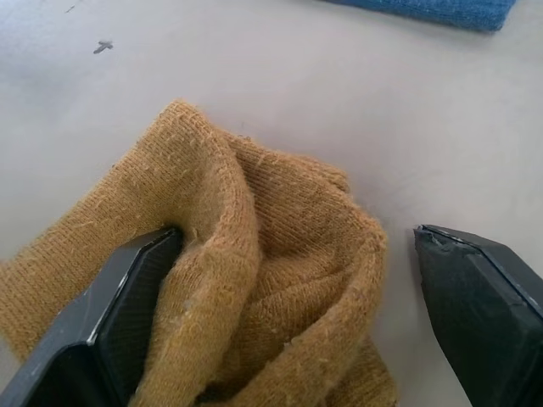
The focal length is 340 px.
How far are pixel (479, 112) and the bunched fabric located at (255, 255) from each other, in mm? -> 100
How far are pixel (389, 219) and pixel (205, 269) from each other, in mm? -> 63
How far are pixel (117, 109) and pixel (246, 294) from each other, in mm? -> 97
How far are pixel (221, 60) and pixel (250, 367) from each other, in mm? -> 114
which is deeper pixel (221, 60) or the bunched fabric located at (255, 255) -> pixel (221, 60)
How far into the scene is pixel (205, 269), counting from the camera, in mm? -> 70
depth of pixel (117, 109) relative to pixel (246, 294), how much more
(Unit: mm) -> 58
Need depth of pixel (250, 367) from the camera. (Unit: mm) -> 74
